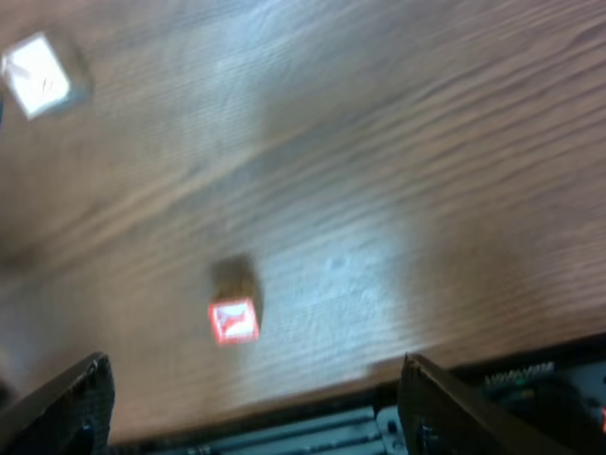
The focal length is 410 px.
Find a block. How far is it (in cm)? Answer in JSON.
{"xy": [43, 70], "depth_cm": 22.3}
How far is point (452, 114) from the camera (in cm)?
24.2
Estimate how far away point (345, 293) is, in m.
0.289
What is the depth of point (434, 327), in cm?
29.3
